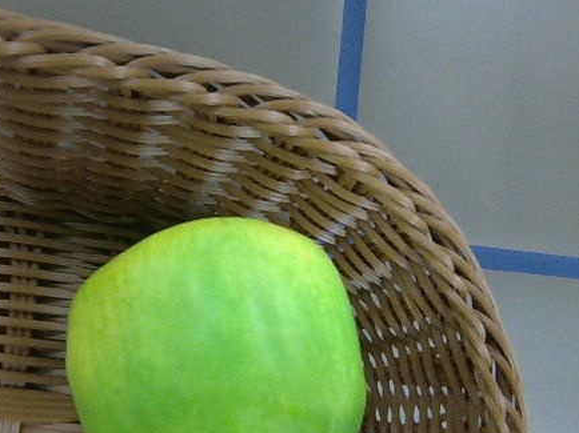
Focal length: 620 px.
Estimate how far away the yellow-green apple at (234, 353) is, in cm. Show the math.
Physical size ≈ 8.3 cm
Endpoints: (73, 394), (355, 324)
Size in the image = √((355 − 73)² + (394 − 324)²) = 291 px
Depth = focal length × physical size ÷ size in the image = 620 × 8.3 ÷ 291 = 17.7 cm
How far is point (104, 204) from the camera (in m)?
0.218
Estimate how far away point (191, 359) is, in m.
0.161
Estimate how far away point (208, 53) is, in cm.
24.7
